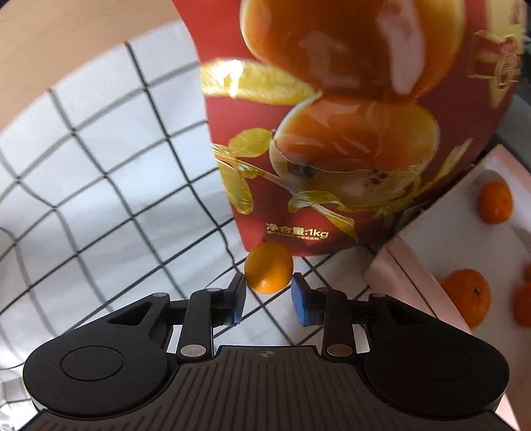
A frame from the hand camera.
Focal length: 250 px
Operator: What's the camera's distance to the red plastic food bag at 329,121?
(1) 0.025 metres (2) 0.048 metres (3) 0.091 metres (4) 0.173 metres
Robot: (3)
